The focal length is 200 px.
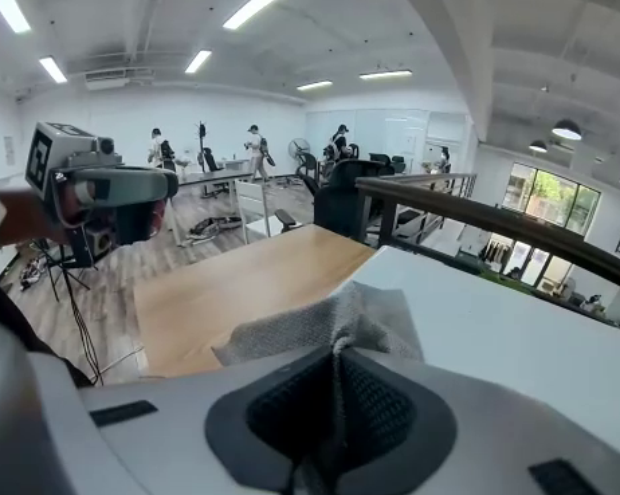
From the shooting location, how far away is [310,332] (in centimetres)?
12.3

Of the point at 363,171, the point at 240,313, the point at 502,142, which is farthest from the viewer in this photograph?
the point at 502,142

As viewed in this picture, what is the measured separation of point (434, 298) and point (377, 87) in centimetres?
589.5

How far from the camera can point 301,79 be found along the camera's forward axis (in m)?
5.10

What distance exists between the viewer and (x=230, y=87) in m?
4.41

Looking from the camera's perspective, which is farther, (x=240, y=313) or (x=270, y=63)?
(x=270, y=63)

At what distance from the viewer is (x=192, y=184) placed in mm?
2471

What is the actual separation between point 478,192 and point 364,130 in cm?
416.0

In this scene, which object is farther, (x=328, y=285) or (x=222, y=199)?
(x=222, y=199)

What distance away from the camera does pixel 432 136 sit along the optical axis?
3891 millimetres

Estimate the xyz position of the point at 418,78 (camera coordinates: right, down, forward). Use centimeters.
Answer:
(234.1, -394.1, 347.3)

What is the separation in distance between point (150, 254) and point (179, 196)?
9.356 feet

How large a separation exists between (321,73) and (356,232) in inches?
237.23

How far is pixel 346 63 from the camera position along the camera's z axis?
163.09 inches

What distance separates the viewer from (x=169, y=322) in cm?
45.8

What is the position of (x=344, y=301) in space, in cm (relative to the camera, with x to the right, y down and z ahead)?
(2.1, 3.4, 12.4)

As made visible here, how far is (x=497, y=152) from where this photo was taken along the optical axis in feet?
13.85
